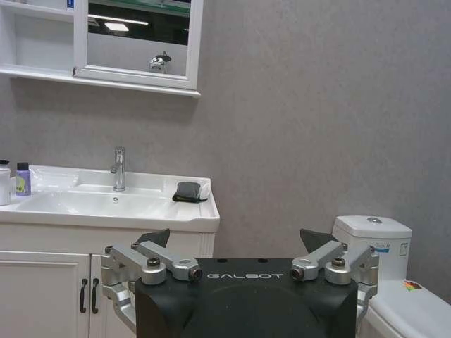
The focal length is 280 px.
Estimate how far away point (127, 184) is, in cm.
127.4
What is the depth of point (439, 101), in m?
1.449
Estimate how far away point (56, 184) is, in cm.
119.3
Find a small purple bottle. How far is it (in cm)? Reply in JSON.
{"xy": [23, 179], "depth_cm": 100.5}
